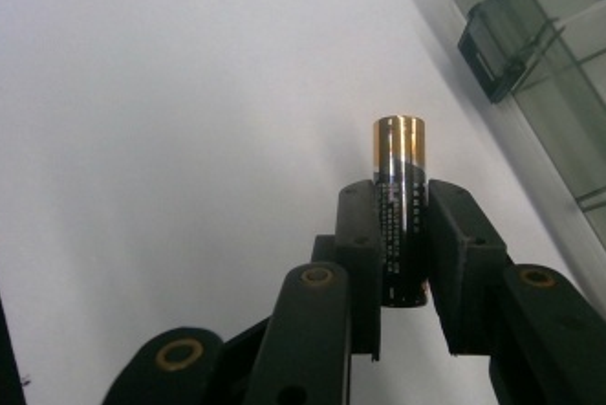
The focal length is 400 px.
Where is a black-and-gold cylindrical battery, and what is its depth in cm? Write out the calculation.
Pixel: (400, 156)
Edges: (400, 116), (400, 306)
Apparent span = 306 − 116 = 190 px
True span ≈ 4.4 cm
Depth = focal length × true span ÷ apparent span = 400 × 4.4 ÷ 190 = 9.3 cm
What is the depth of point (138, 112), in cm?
15.5
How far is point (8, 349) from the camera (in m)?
0.138
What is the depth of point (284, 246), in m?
0.143
